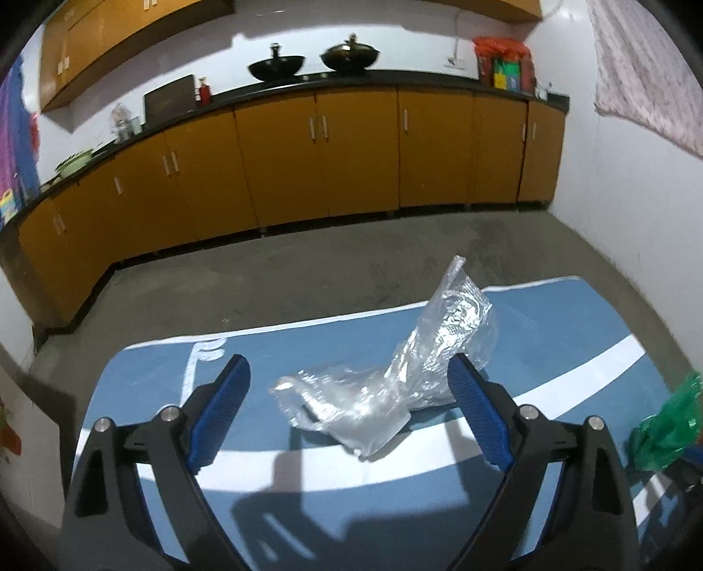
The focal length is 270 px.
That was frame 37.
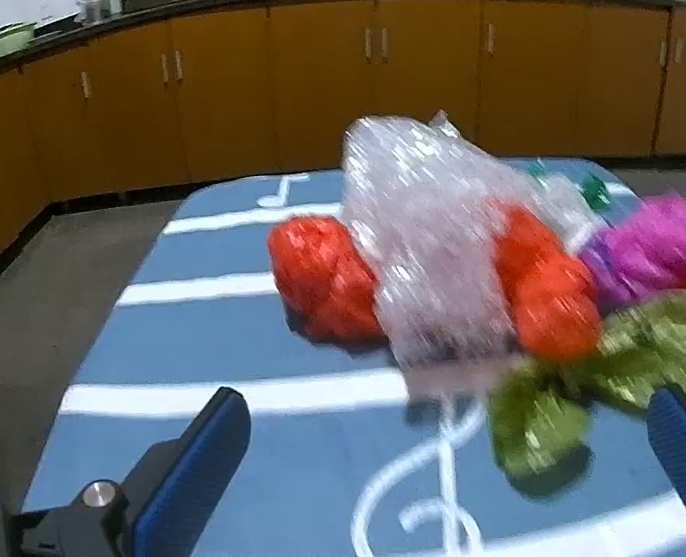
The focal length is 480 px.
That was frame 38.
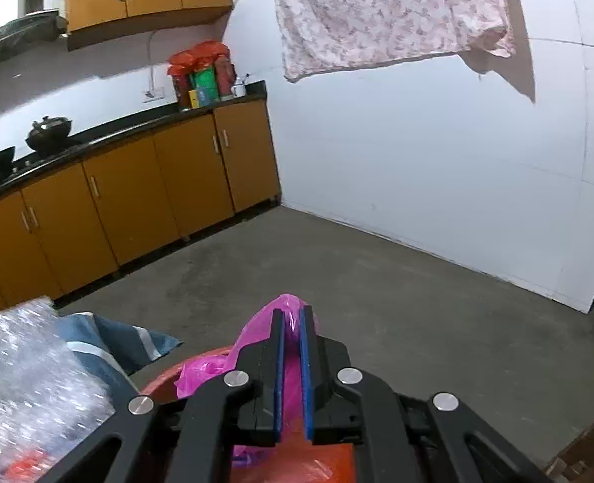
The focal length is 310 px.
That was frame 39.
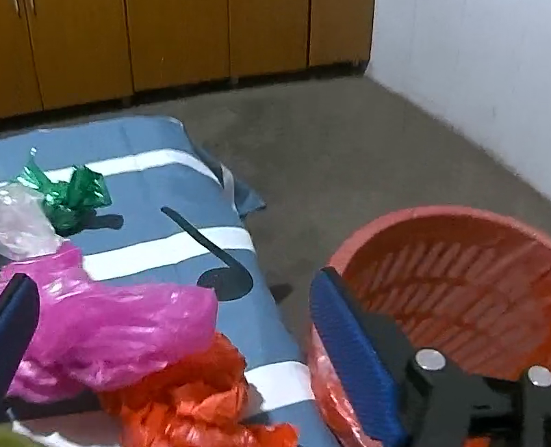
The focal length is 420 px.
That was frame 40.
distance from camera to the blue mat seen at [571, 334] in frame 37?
Close to 6.8 inches.
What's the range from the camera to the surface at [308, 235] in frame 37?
Around 53.6 inches.
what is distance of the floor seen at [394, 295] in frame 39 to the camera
Its depth is about 44.4 inches.
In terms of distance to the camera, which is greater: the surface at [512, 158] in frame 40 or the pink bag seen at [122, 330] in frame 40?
That would be the surface at [512, 158] in frame 40.
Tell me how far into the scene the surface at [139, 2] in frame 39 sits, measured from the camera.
48.3 inches from the camera.
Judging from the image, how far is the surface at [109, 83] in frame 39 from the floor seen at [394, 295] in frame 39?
Just about 82.2 inches.
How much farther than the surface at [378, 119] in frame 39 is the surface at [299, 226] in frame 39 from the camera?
21.5 inches farther.
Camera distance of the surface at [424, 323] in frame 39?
I'd estimate 37.9 inches.
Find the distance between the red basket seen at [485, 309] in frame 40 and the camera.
Around 15.6 inches.
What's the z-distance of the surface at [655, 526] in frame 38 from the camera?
That's 6.8 inches.
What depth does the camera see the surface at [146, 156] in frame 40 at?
Close to 15.7 inches.
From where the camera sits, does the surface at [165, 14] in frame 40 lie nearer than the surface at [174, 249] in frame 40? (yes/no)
no
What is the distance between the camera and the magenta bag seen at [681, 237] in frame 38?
About 9.3 inches.
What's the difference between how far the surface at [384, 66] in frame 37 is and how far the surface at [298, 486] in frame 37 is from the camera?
Roughly 45.1 inches farther from the camera.
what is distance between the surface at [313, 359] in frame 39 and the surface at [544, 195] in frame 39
roughly 43.9 inches
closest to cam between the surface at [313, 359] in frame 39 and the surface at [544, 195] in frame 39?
The surface at [313, 359] in frame 39 is nearer the lens.
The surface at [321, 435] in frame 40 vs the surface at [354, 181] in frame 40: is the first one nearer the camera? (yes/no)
yes
